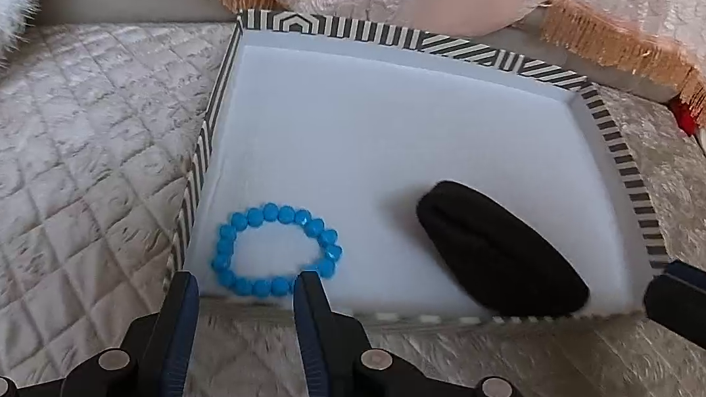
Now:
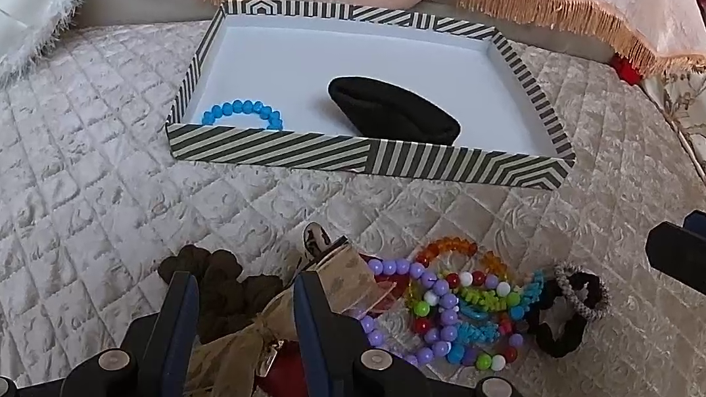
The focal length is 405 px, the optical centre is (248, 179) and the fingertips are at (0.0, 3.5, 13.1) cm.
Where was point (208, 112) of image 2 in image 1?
[226, 224]
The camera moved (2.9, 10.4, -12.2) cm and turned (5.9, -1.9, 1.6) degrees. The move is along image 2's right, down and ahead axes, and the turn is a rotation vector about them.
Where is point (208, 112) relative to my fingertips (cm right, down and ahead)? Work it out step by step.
In image 1: (226, 224)
Lens distortion: small
With the camera's turn undone = (226, 224) rotated by (-5.9, 1.9, -1.6) degrees = (241, 267)
Disparity in y = 267 − 112 = 155 px
Pixels from centre = 267 − 179 = 88 px
Depth = (focal length × move down − pixels from centre × move ahead) / disparity = (405 × 10.4 − 88 × (-12.2)) / 155 = (4212 − (-1073.6)) / 155 = 5285.6 / 155 = 34.1 cm
Right of the camera ≈ -3.4 cm
Down from the camera ≈ -5.8 cm
Offset = (right, down, depth) − fingertips = (-3.4, -5.8, 34.1) − (0.0, 3.5, 13.1) = (-3.4, -9.3, 21.0) cm
Between the fingers? no
